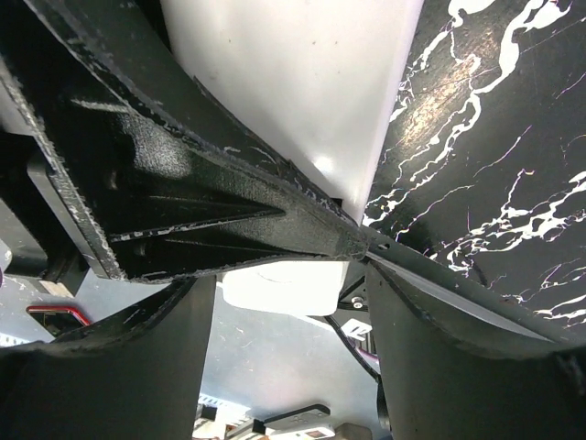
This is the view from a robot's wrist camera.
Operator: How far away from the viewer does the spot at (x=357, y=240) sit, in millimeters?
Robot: 117 millimeters.
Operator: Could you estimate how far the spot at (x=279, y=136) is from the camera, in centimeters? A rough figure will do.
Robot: 9 centimeters.
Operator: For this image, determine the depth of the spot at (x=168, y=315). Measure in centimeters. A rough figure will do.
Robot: 9 centimeters.
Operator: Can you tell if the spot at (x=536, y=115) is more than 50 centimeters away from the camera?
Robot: No.
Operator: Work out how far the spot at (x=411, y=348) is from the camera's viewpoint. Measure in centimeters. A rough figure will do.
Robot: 9 centimeters.
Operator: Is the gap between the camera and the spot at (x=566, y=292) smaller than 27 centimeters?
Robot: No.
